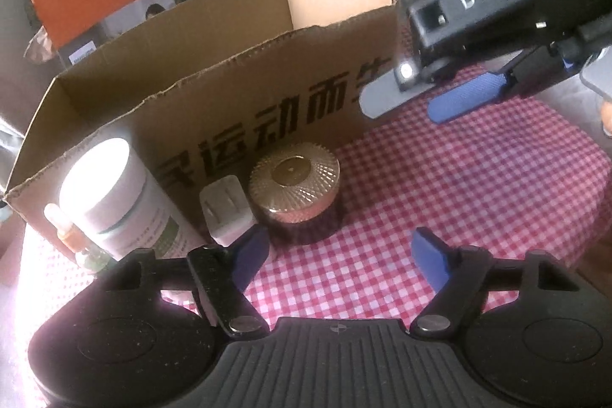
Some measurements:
Taking the cardboard box seen at [267, 60] as reference, the white jar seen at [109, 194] appears on the left side in the photo.
The translation of the gold lid seen at [295, 182] that puts it where the cardboard box seen at [267, 60] is, in camera coordinates, is 2 cm left, 7 cm up and 1 cm back.
In this shot, the vertical image direction of the cardboard box seen at [267, 60] with respect to the white jar is up.
the white jar is the destination; in depth from the camera, the cardboard box seen at [267, 60] goes closer
